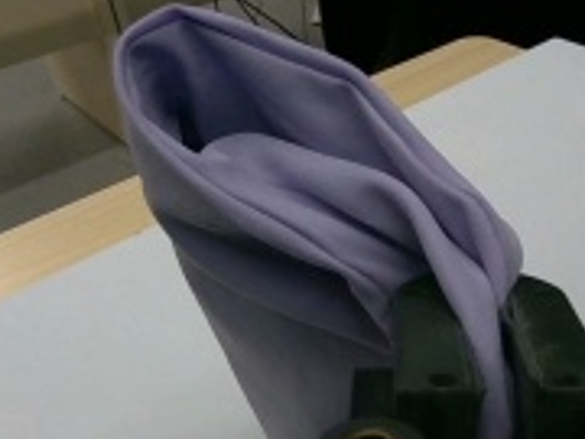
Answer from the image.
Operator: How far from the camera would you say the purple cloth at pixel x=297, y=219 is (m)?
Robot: roughly 0.108 metres
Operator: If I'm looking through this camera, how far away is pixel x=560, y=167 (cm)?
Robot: roughly 44.7 centimetres
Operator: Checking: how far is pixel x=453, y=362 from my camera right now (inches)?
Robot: roughly 3.2 inches
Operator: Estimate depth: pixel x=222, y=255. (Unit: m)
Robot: roughly 0.117 metres
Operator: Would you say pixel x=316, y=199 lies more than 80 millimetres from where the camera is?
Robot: yes
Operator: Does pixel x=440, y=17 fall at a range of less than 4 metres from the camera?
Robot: yes
